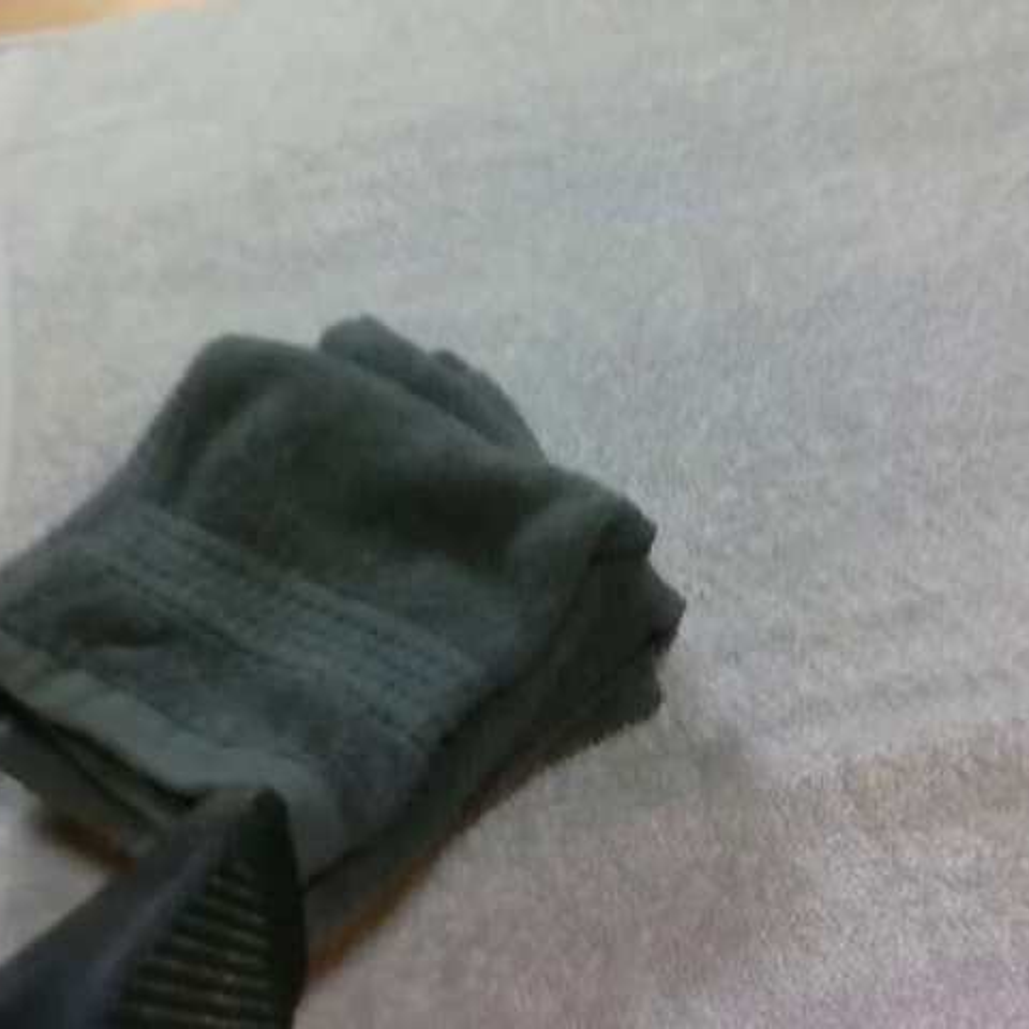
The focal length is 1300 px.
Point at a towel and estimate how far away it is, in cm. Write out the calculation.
Location: (337, 590)
Edges: (127, 844), (526, 427)
Apparent span = √((526 − 127)² + (844 − 427)²) = 577 px
Actual span ≈ 16.6 cm
Distance = focal length × actual span / apparent span = 1300 × 16.6 / 577 = 37.4 cm
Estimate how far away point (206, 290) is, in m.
0.514
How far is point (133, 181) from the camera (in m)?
0.564
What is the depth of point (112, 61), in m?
0.624
